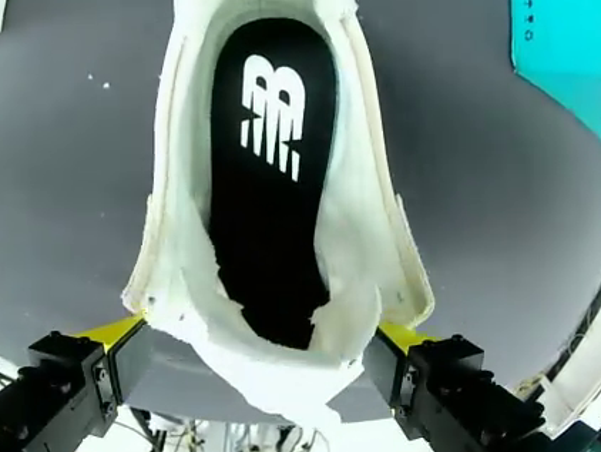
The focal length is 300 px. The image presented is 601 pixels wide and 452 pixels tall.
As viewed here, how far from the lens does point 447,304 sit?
254mm

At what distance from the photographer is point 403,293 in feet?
0.38

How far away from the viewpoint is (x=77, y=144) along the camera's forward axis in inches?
6.28

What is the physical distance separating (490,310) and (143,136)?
1.166 feet

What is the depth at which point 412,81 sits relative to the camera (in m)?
0.17

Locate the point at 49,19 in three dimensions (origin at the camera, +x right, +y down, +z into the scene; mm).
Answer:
(-170, -148, 117)

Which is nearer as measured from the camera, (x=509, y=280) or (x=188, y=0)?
(x=188, y=0)

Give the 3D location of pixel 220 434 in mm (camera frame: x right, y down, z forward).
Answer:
(-259, 751, 867)

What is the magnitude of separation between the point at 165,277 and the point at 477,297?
0.28m

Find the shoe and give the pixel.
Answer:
[187, 235]

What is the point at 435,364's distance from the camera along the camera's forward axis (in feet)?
0.23

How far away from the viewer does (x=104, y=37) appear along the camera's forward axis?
0.14m

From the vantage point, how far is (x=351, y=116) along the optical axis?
10.1 centimetres

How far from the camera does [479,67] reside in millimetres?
172

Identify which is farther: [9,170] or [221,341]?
[9,170]

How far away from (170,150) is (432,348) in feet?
0.34

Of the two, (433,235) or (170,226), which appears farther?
(433,235)

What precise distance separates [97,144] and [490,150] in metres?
0.29
